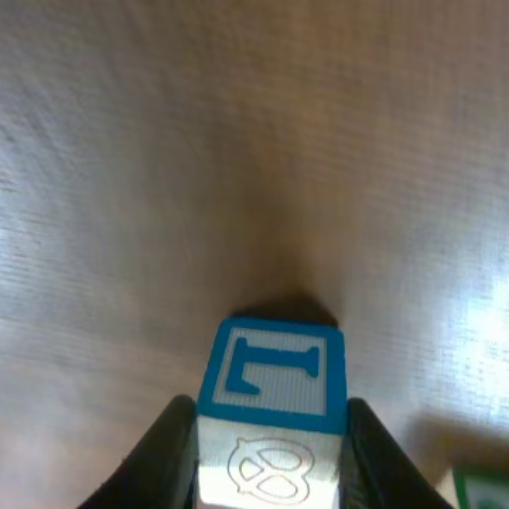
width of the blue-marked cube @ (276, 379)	28 mm
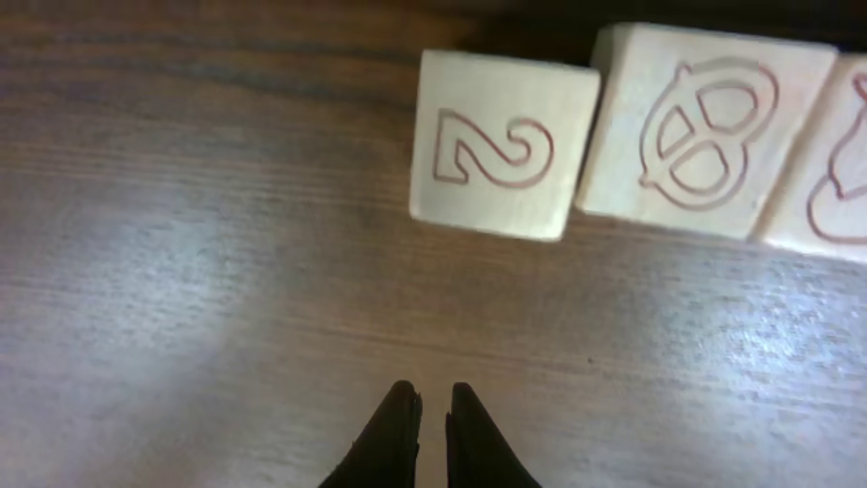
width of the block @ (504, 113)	29 mm
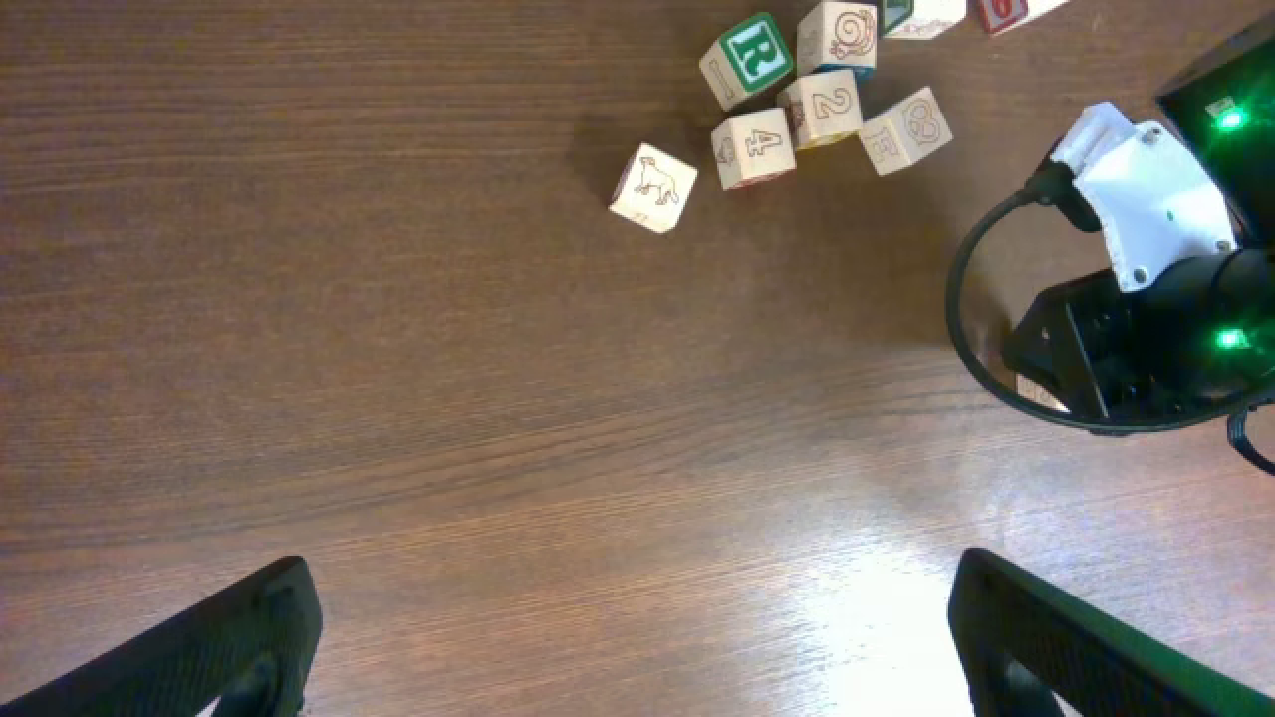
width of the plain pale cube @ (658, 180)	31 mm
